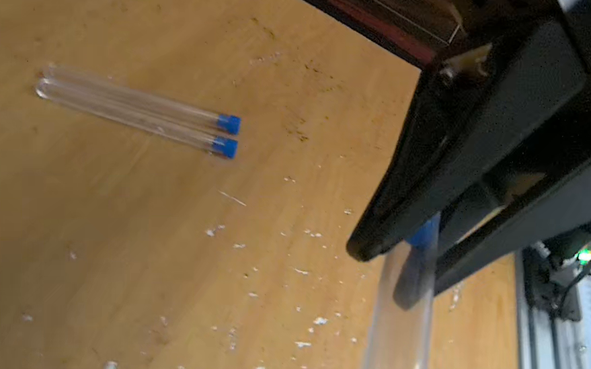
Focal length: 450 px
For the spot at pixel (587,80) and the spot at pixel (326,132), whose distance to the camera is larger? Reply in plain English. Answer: The spot at pixel (326,132) sits farther back.
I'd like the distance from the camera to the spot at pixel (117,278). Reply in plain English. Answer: Roughly 35.8 centimeters.
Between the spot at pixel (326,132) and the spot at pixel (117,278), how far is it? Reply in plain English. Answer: Best guess: 26.7 centimeters.
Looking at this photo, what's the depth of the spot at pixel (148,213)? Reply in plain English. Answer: I'd estimate 39.8 centimeters.
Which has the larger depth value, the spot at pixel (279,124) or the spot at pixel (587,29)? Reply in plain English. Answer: The spot at pixel (279,124) is further away.
